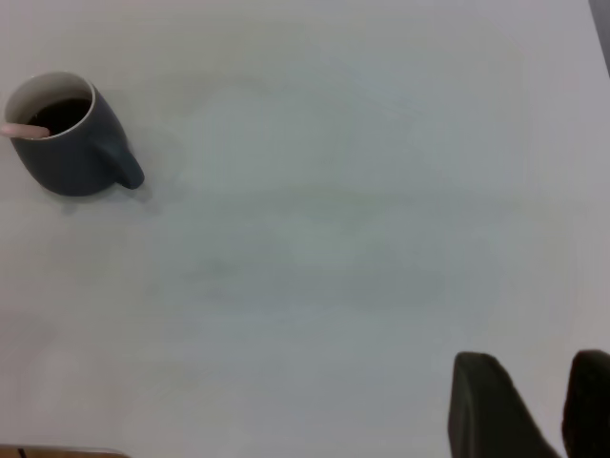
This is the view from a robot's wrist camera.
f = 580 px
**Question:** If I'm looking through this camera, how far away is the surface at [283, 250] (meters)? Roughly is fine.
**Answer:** 0.54 m

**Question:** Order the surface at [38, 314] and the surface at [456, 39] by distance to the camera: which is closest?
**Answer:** the surface at [38, 314]

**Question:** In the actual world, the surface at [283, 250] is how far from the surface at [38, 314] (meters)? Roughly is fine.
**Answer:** 0.22 m

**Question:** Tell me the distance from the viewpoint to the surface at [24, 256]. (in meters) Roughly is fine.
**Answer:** 0.54 m

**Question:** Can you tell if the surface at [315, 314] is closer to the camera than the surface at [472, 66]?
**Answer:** yes

